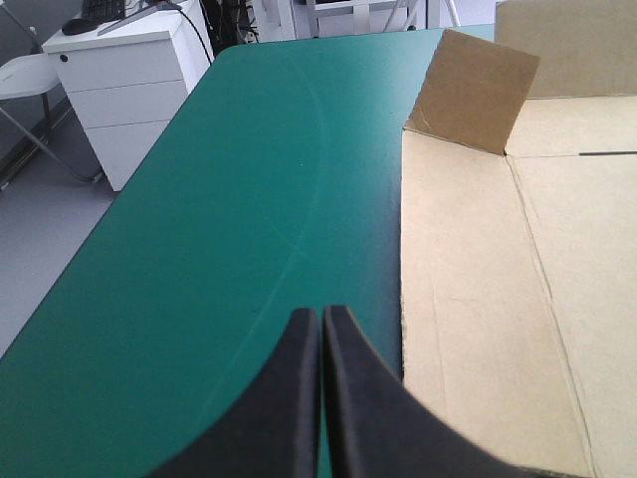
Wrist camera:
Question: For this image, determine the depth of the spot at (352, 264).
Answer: ~37.9 centimeters

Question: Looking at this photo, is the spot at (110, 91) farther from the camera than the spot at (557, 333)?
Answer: yes

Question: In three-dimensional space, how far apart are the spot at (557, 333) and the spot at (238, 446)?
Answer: ~29.7 centimeters

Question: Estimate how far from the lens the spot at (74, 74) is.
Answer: ~157.8 centimeters

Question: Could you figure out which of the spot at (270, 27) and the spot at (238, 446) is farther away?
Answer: the spot at (270, 27)

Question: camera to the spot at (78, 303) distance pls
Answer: ~38.6 centimeters

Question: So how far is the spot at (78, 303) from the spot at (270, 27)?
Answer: ~190.6 centimeters

